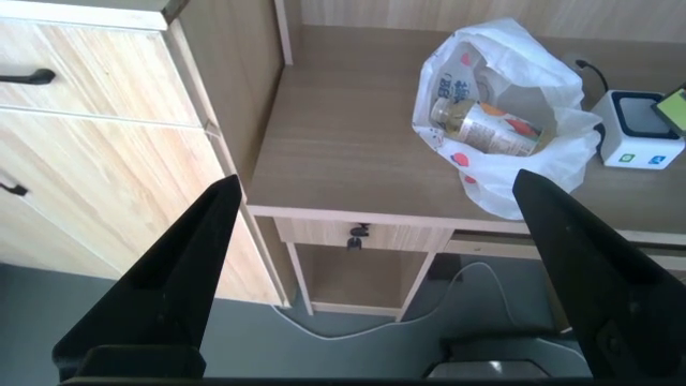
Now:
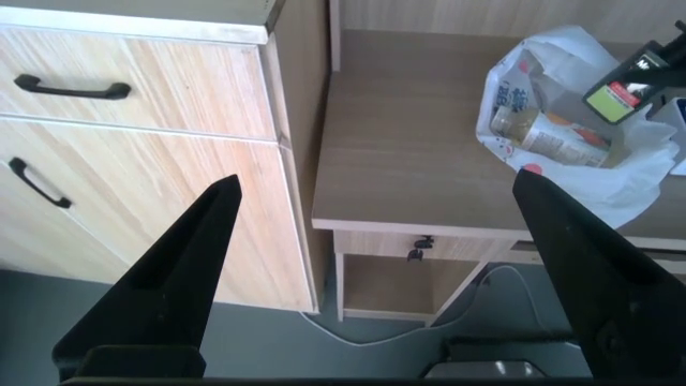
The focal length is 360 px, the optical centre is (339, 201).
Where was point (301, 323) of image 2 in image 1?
[273, 317]
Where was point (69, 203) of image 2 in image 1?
[24, 190]
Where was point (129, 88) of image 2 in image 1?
[53, 74]
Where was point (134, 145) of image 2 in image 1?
[72, 131]
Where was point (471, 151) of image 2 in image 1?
[409, 142]
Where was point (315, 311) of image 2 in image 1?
[285, 304]
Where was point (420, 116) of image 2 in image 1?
[366, 108]
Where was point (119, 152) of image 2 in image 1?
[60, 139]
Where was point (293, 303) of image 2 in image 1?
[260, 296]
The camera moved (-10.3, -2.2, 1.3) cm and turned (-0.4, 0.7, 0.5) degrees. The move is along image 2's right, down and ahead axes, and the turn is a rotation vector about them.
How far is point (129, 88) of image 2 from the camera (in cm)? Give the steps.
Match in image 1: (53, 74)
Lens distortion: small
Without the rotation = (53, 74) rotated by (0.4, -0.7, -0.5) degrees = (44, 72)
Parallax in x = 44 - 129 = -85 px
Pixels from centre = 44 - 339 = -295 px
Depth = (focal length * move right - pixels from centre * move ahead) / parallax = (360 * (-10.3) - (-295) * 1.3) / (-85) = (-3708 - (-383.5)) / (-85) = -3324.5 / (-85) = 39.1 cm
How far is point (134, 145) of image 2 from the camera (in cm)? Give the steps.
Match in image 1: (72, 131)
Lens distortion: small
Without the rotation = (72, 131) rotated by (0.4, -0.7, -0.5) degrees = (64, 130)
Parallax in x = 64 - 134 = -70 px
Pixels from centre = 64 - 339 = -275 px
Depth = (focal length * move right - pixels from centre * move ahead) / parallax = (360 * (-10.3) - (-275) * 1.3) / (-70) = (-3708 - (-357.5)) / (-70) = -3350.5 / (-70) = 47.9 cm
